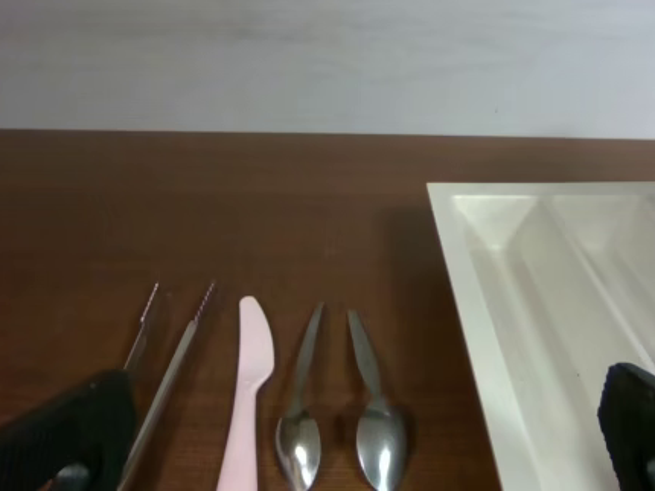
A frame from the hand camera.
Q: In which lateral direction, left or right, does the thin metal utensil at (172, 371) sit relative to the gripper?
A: The thin metal utensil at (172, 371)? left.
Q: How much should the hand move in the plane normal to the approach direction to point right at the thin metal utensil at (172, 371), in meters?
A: Go 0.123m left and 0.147m down.
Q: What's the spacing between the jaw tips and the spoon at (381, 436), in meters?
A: It's 0.178m.
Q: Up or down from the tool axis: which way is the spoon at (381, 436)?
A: You'd move down.
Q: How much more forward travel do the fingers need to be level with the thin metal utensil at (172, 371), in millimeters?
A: The thin metal utensil at (172, 371) is 161mm ahead.
